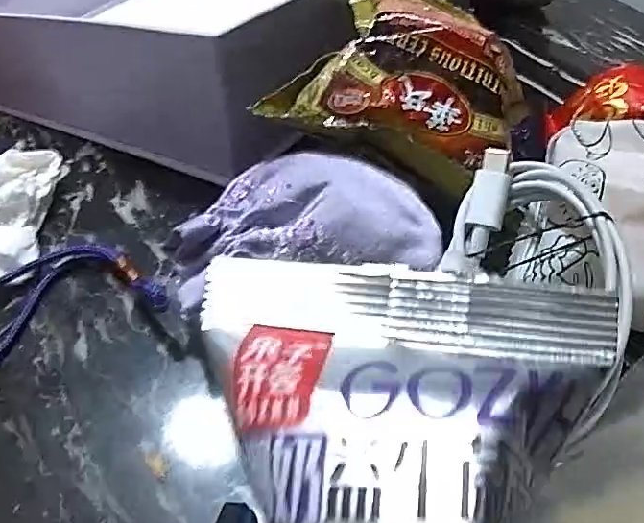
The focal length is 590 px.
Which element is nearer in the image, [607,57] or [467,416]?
[467,416]

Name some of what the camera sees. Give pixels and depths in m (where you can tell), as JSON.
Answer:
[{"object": "purple cloth pouch", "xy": [311, 219], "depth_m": 0.148}, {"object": "open lilac box", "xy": [121, 55], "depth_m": 0.193}, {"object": "dark marble table", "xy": [43, 468], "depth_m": 0.132}, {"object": "white cable", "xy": [532, 198]}]

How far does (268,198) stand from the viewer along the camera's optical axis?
151 millimetres

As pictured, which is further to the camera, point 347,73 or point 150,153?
point 150,153

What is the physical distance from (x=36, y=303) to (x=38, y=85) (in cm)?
11.8

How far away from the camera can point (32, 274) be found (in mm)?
178

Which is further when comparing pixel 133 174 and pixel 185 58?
pixel 133 174

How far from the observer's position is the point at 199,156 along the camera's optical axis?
0.674 ft

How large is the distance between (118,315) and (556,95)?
0.218 meters

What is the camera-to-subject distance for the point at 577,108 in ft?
0.680

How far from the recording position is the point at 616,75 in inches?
8.03

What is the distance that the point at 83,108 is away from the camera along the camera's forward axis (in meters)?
0.226

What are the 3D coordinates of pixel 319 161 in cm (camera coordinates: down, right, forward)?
(-2.8, -0.1, 16.1)

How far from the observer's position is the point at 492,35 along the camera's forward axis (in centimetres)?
17.9

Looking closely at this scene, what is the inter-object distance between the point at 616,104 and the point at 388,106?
92mm

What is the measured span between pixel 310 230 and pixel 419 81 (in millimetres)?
61

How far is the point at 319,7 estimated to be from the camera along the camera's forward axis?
8.00 inches

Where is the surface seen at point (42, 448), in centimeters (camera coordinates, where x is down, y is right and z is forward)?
(4.6, -7.4, 13.6)
